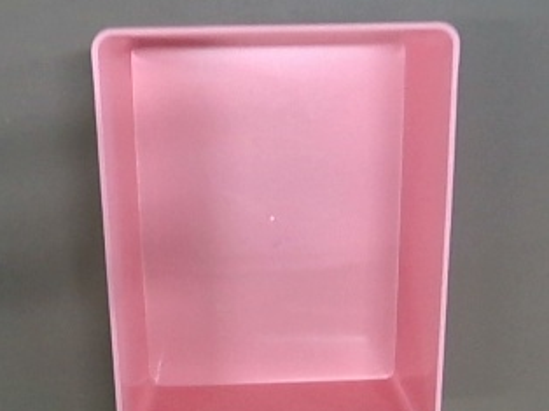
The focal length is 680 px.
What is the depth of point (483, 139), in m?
0.553
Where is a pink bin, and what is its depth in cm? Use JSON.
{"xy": [273, 236], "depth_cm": 56.9}
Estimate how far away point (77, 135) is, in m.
0.546
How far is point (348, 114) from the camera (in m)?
0.547
